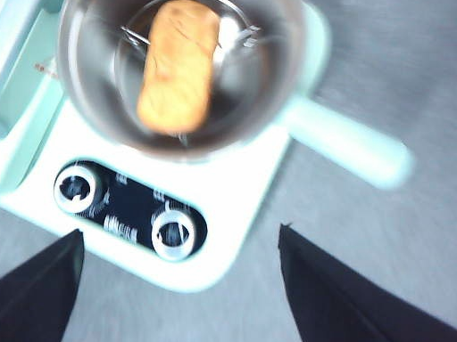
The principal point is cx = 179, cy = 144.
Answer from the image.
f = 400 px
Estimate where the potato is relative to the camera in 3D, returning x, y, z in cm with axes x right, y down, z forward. (-0.2, -4.9, 25.1)
